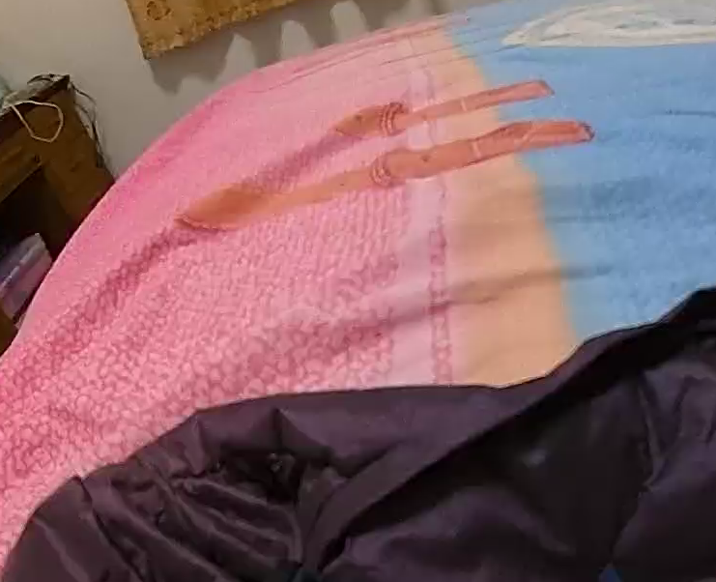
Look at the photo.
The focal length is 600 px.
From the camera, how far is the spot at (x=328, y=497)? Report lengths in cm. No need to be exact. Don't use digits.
Twelve centimetres

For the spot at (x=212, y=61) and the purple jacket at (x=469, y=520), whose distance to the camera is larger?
The spot at (x=212, y=61)

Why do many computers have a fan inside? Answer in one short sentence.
The fan moves air to keep the parts from overheating.

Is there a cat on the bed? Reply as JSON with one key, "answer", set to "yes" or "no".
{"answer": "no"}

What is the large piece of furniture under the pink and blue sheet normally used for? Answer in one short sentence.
It is a bed, which is normally used for sleeping.

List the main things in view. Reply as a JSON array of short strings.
["pink, peach and blue bed sheet", "dark purple puffy fabric", "two long orange shapes on the sheet", "brown wooden furniture", "pale cable", "yellowish hanging on the wall"]

